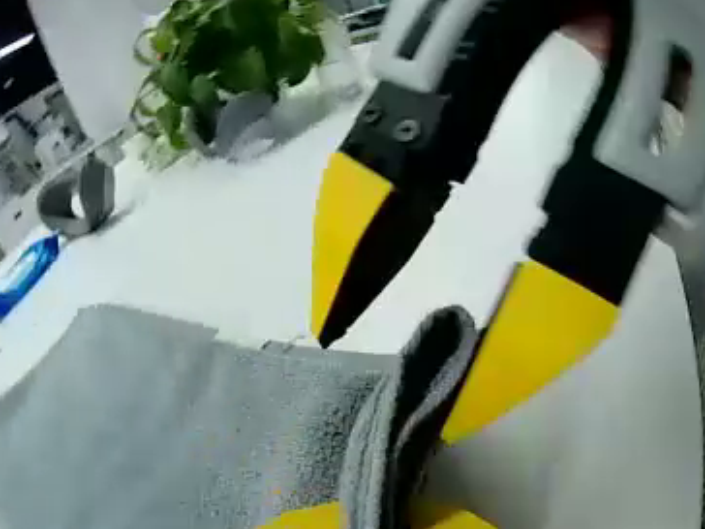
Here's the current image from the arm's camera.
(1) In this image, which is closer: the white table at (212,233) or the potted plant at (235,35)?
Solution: The white table
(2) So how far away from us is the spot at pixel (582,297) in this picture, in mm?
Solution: About 69 millimeters
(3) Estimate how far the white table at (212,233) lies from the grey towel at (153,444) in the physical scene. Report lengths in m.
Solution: About 0.224 meters
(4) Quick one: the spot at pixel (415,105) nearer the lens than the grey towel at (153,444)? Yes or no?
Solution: Yes
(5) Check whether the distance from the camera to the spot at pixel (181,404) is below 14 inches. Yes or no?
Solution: Yes
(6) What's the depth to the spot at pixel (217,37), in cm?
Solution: About 52.5 centimeters
